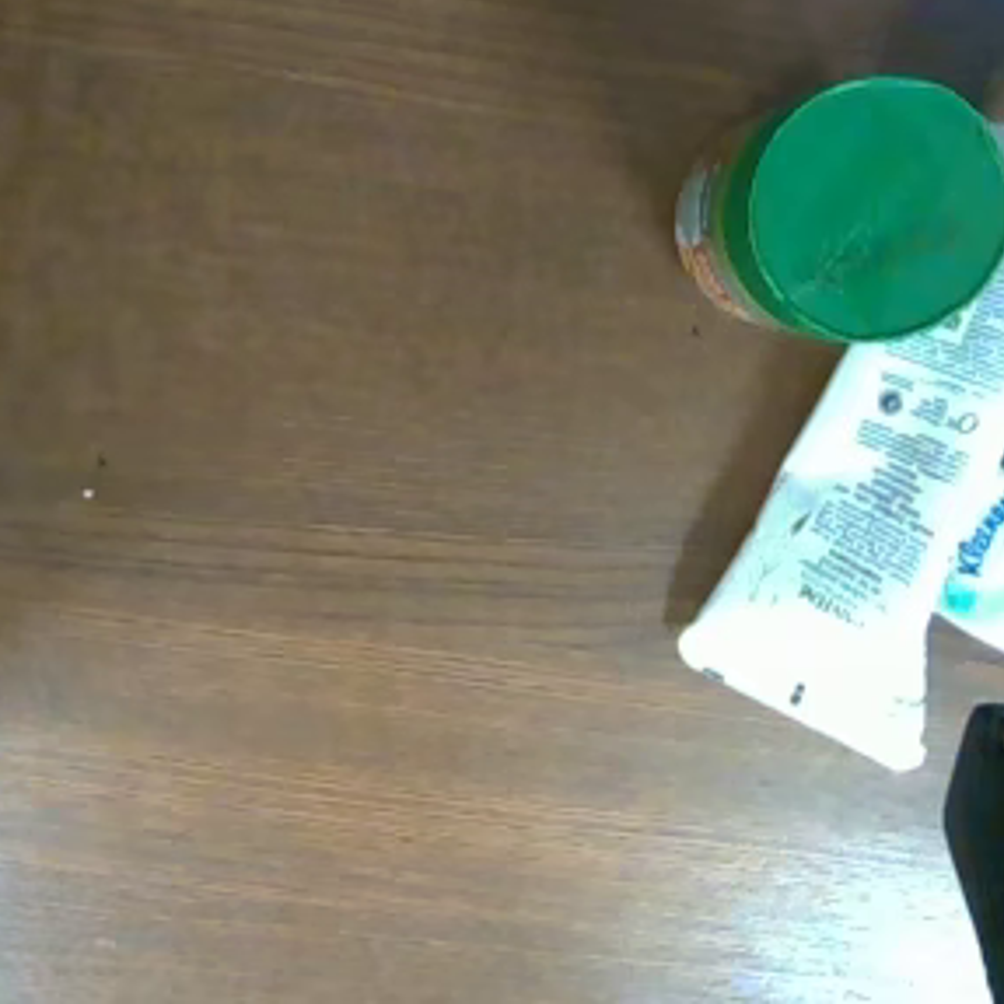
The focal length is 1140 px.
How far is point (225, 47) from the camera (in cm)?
35.8
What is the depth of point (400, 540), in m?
0.37
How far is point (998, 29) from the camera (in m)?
0.35
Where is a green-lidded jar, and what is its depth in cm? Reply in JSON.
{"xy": [851, 201], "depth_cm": 27.7}
